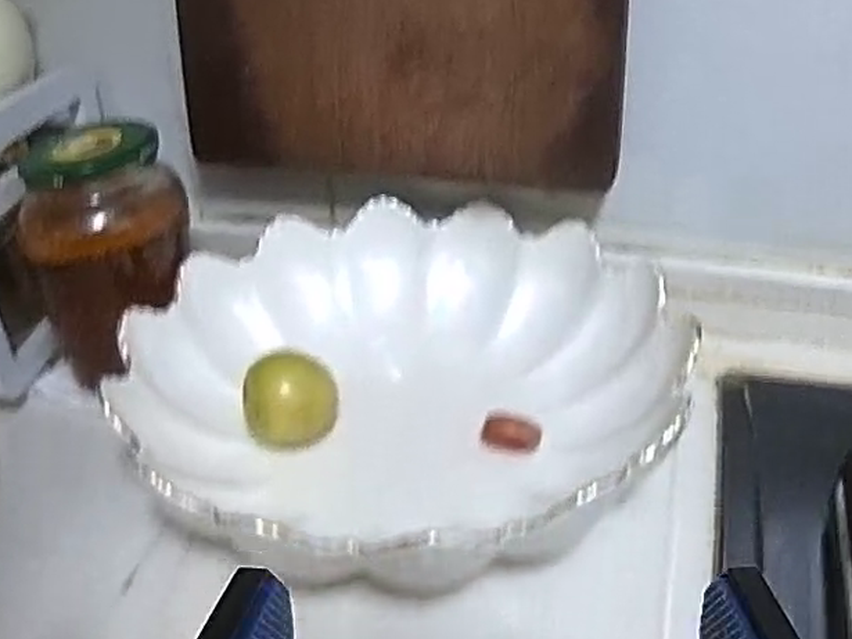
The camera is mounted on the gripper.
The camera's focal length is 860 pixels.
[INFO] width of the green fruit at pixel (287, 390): 47 millimeters
